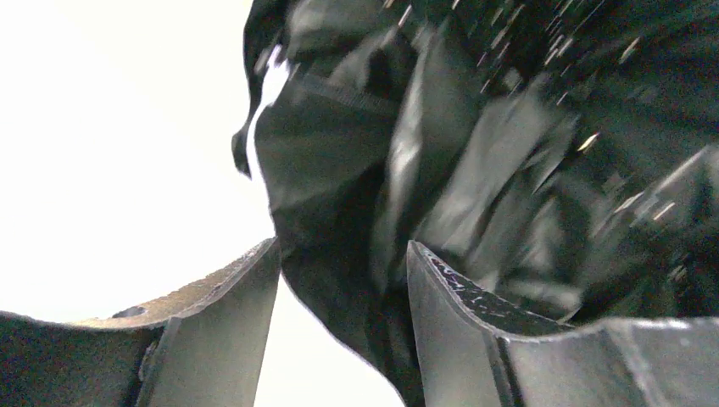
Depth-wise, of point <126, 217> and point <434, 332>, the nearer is point <434, 332>.
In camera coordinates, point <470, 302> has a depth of 8.4 cm.
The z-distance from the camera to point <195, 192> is 32.3 cm.
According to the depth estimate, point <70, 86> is 37.5 cm from the camera.
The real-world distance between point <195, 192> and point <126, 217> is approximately 7.5 cm.
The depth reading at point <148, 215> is 33.1 cm.
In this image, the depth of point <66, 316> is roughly 33.3 cm.
